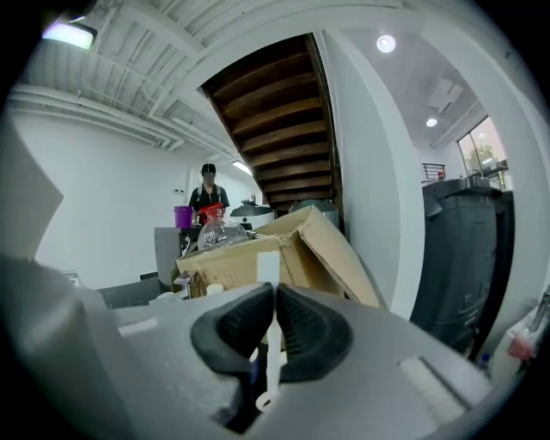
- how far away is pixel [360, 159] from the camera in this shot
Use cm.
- I'd say 74.7 centimetres.
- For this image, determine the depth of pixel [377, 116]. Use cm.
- The camera is 35.1 centimetres from pixel [377, 116].
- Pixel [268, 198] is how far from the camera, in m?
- The depth is 2.455 metres.
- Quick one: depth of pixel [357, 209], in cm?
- Depth: 102.4 centimetres.
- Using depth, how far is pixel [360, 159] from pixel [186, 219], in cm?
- About 135.0 centimetres apart.
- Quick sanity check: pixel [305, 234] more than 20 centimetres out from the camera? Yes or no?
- No
